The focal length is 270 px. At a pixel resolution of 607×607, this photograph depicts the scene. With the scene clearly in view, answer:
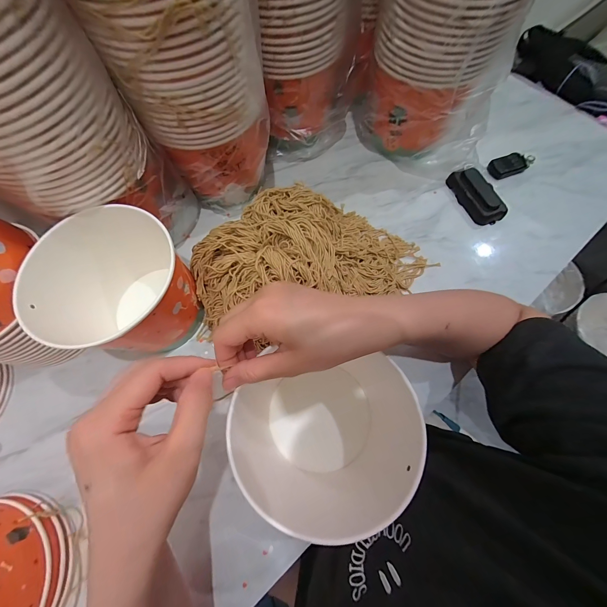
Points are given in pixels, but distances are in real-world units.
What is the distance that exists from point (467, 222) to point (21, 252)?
608 mm

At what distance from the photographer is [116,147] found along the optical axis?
291 mm

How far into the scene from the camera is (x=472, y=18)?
0.294m

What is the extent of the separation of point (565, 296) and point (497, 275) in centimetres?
30.4

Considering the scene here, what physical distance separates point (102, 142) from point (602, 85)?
1.291 metres

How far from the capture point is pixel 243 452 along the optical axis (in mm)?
246

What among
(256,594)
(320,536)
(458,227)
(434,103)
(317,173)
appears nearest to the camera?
(320,536)

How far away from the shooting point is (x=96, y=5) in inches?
8.58

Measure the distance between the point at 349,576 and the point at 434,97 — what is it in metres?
0.545

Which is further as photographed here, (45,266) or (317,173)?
(317,173)

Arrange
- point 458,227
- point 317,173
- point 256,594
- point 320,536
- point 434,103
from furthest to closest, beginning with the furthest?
point 317,173 → point 458,227 → point 434,103 → point 256,594 → point 320,536

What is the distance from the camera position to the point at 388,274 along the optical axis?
0.391 metres

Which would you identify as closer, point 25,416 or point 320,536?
point 320,536

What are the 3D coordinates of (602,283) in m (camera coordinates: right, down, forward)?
(0.619, -0.041, 0.559)

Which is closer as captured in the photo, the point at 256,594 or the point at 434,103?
the point at 256,594

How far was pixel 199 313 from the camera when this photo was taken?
1.246 feet

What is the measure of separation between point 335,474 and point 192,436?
0.701 feet

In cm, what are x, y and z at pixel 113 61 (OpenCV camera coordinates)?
(-17.9, -22.8, 25.3)

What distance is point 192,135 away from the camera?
32.1cm

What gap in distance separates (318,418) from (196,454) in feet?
0.668

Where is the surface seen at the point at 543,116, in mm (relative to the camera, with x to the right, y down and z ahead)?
(489, -381, 549)

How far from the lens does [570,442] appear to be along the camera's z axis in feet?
0.640

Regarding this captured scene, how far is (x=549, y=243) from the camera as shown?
40.4 centimetres
